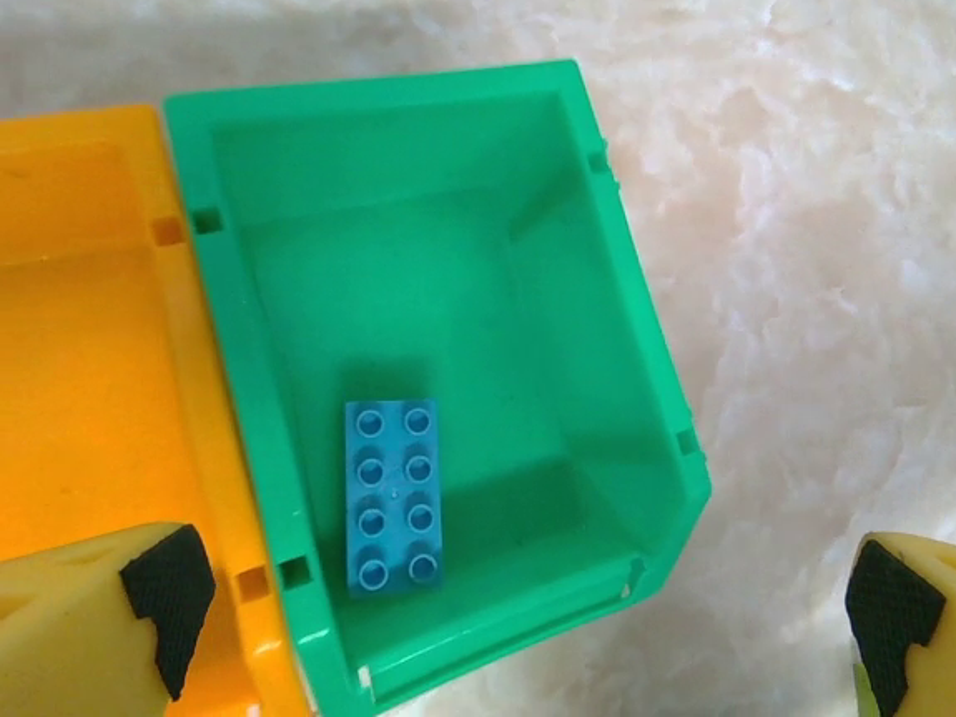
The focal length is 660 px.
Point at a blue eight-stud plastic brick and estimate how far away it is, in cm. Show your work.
Position in the image: (389, 435)
Opposite edges: (391, 402), (395, 593)
Span in pixels = √((395 - 391)² + (593 - 402)²) = 191 px
Real span ≈ 6.2 cm
Depth = focal length × real span / span in pixels = 660 × 6.2 / 191 = 21.4 cm
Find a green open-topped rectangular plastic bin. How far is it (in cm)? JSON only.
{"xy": [411, 235], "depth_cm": 25.9}
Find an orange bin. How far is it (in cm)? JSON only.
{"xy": [117, 418], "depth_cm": 21.6}
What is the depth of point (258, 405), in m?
0.159
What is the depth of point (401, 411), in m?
0.223
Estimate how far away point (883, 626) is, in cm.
8.6
